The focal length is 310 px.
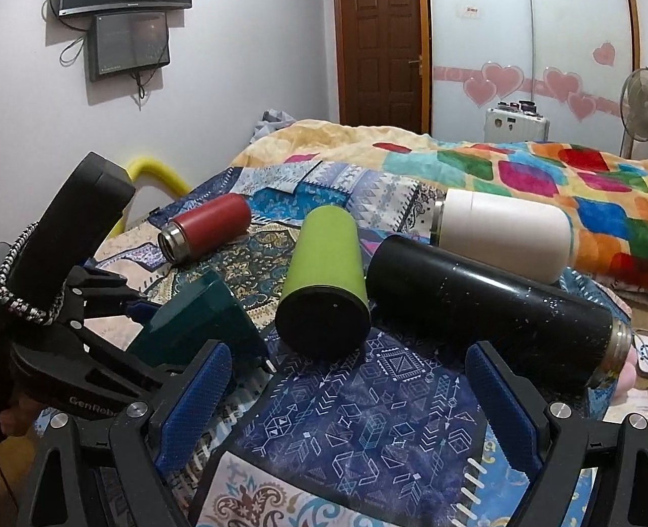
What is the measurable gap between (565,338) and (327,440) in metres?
0.16

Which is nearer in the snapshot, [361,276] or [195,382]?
[195,382]

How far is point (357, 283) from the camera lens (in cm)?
21.2

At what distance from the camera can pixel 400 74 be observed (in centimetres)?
228.2

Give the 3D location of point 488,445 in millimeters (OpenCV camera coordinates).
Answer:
(97, 110, 145)

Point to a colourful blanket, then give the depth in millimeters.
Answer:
(531,170), 651 millimeters

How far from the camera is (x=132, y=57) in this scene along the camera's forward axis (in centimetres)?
90.7

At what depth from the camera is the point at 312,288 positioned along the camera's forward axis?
0.632ft

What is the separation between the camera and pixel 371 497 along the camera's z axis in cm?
13.0

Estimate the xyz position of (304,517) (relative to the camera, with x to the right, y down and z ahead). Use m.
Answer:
(-0.013, 0.133, 0.124)

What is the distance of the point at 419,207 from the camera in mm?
558

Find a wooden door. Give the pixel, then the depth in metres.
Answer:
(378, 45), 2.207 metres

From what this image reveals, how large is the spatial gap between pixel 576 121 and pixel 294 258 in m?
2.18

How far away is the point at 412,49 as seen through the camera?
209.9cm

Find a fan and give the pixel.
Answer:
[643, 102]

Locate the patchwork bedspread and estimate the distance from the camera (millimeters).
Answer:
(355,432), 166 millimeters

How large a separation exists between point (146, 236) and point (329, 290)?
0.63 m

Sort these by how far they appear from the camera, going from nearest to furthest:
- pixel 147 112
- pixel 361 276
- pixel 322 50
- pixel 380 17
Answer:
pixel 361 276 → pixel 147 112 → pixel 380 17 → pixel 322 50

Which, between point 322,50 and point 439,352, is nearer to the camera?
point 439,352

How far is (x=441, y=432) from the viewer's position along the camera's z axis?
16.0cm

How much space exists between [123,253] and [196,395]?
0.62 meters
